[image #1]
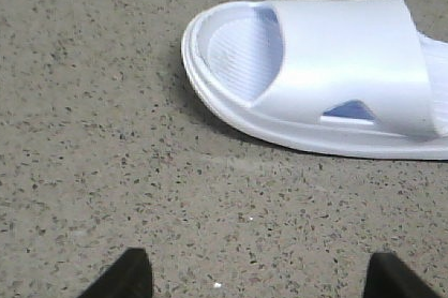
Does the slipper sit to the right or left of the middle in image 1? right
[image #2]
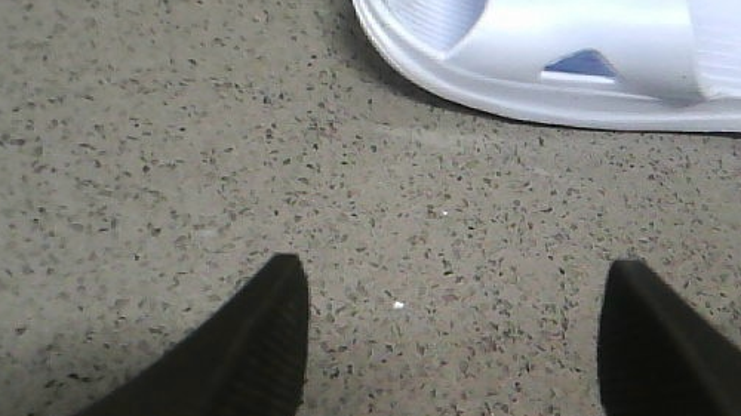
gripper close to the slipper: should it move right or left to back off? left
